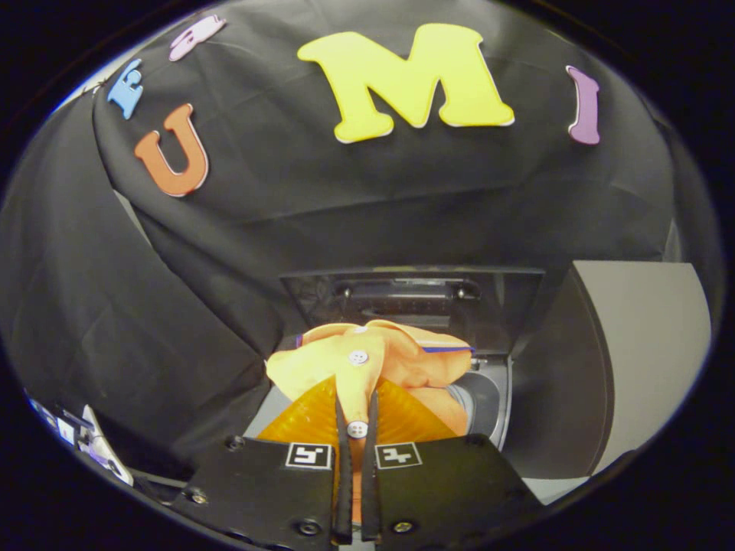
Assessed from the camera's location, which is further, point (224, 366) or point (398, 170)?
point (224, 366)

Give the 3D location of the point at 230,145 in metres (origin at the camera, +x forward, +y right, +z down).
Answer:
(0.451, -0.334, -0.372)

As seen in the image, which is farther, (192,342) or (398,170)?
(192,342)

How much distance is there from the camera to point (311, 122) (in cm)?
40.8

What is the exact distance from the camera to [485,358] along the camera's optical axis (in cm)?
34.2

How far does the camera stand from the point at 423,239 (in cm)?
62.0

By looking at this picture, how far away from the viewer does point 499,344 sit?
1.063 ft

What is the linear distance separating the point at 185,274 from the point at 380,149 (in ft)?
2.78

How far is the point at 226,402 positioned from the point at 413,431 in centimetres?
137.5

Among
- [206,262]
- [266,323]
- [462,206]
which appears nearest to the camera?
[462,206]

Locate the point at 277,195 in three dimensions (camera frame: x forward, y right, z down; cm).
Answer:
(56.6, -22.6, -23.4)

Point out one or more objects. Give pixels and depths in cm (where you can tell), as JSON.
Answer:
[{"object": "flat grey panel", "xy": [644, 344]}, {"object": "orange shirt", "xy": [368, 363], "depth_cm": 12.3}]

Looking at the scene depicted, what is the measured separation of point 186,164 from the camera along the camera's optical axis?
18.97 inches

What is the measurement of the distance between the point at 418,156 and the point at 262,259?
0.59 metres

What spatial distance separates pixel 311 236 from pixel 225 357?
84.6 centimetres

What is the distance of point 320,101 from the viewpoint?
0.37m

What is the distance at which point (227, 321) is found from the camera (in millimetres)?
968

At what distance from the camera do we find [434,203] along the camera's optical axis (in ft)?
1.77
